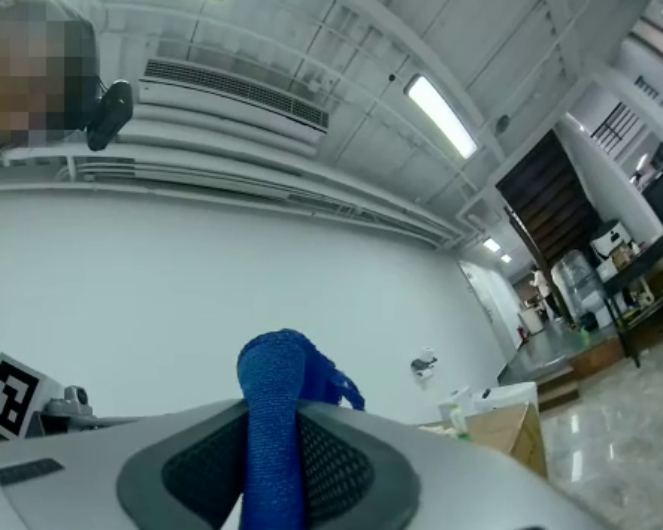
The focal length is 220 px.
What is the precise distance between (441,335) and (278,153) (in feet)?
7.686

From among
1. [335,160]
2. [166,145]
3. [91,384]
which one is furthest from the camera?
[335,160]

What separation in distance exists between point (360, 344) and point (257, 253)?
99.3 cm

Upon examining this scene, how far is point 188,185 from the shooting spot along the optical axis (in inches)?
58.45

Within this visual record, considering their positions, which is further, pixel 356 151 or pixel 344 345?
pixel 356 151

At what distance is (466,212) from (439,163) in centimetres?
114.9

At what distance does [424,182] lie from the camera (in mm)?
2900

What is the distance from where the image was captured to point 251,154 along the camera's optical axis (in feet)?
4.658

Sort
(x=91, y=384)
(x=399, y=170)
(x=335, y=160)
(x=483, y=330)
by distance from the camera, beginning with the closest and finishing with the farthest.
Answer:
(x=91, y=384) → (x=335, y=160) → (x=399, y=170) → (x=483, y=330)

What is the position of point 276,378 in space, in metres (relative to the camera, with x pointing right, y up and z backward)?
(-0.022, -0.048, -0.086)

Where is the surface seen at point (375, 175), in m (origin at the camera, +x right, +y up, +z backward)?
(0.505, 0.988, -2.506)

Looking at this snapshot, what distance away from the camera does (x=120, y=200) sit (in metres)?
1.128

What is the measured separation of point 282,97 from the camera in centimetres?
134.3

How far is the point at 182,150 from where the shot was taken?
122.7cm

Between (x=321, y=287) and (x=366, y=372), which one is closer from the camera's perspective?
(x=366, y=372)

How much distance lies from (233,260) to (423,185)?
8.576ft

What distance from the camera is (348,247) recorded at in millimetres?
2307

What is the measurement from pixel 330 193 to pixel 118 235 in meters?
1.670

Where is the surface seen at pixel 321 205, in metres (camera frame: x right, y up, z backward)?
(-0.091, 0.633, -2.395)

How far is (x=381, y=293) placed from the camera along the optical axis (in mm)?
2135

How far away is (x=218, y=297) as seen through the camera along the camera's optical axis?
117.2 centimetres

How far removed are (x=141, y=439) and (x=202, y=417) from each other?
0.085ft
